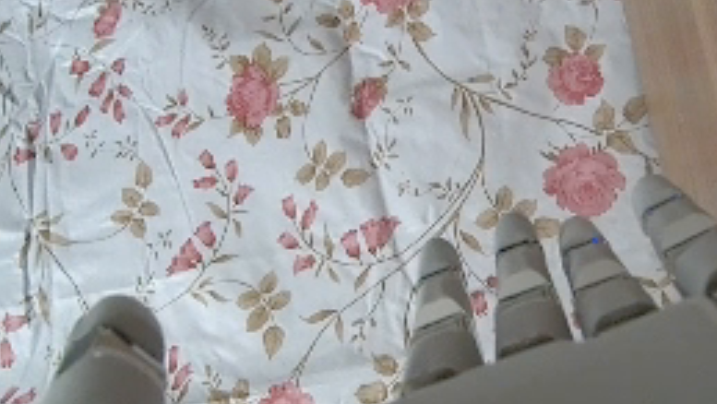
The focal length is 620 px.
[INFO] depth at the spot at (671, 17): 37.0 cm.
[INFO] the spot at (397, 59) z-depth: 59.4 cm.
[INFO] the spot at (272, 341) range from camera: 55.7 cm.
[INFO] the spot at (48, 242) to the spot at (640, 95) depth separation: 17.7 cm.
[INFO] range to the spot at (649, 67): 45.3 cm.
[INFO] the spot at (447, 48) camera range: 57.6 cm.
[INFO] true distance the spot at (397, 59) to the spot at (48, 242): 39.1 cm.
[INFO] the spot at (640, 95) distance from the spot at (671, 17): 13.2 cm.
